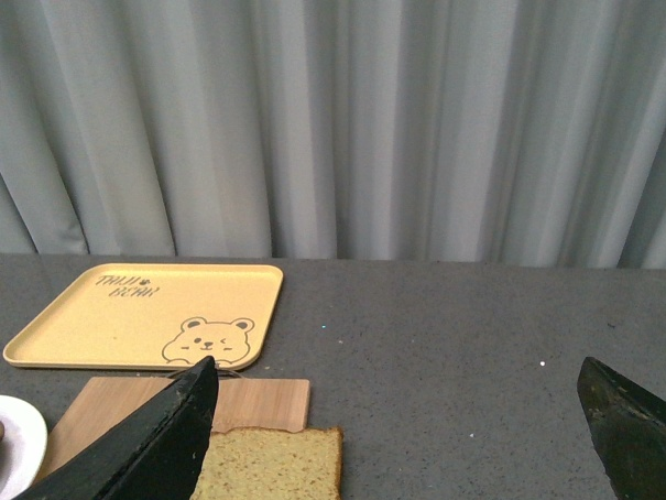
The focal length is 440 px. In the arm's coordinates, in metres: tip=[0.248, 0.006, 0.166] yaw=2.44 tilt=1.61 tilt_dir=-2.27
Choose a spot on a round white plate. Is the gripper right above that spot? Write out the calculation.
Round white plate: at (23, 446)
Going straight down, the gripper lands: below the image
Error right in the image ≈ -0.311 m
Error up in the image ≈ 0.189 m
Image right, in the arm's axes = (cos(yaw), sin(yaw)) = (cos(2.44), sin(2.44)) = (-0.764, 0.645)
Image up, in the arm's axes = (-sin(yaw), cos(yaw)) = (-0.645, -0.764)
Move = error right × image right + error up × image up = -0.311 × (-0.764, 0.645) + 0.189 × (-0.645, -0.764) = (0.116, -0.345) m
New position = tip + move = (0.248, 0.006) + (0.116, -0.345) = (0.364, -0.339) m
Length of the move = √(0.116² + (-0.345)²) = 0.364 m
Lined up (within 0.02 m)? 0.364 ≥ 0.02, so no
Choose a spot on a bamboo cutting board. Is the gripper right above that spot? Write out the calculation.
Bamboo cutting board: at (275, 404)
Going straight down, the gripper lands: below the image
Error right in the image ≈ -0.095 m
Error up in the image ≈ 0.246 m
Image right, in the arm's axes = (cos(yaw), sin(yaw)) = (cos(2.44), sin(2.44)) = (-0.764, 0.645)
Image up, in the arm's axes = (-sin(yaw), cos(yaw)) = (-0.645, -0.764)
Move = error right × image right + error up × image up = -0.095 × (-0.764, 0.645) + 0.246 × (-0.645, -0.764) = (-0.086, -0.249) m
New position = tip + move = (0.248, 0.006) + (-0.086, -0.249) = (0.162, -0.243) m
Length of the move = √((-0.086)² + (-0.249)²) = 0.263 m
Lined up (within 0.02 m)? 0.263 ≥ 0.02, so no
